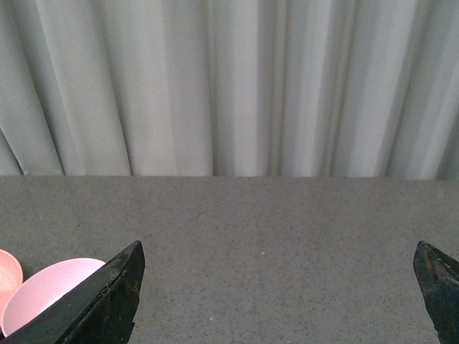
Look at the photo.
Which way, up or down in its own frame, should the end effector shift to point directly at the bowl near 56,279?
down
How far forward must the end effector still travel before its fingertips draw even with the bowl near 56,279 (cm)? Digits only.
21.4
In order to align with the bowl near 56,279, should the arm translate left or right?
left
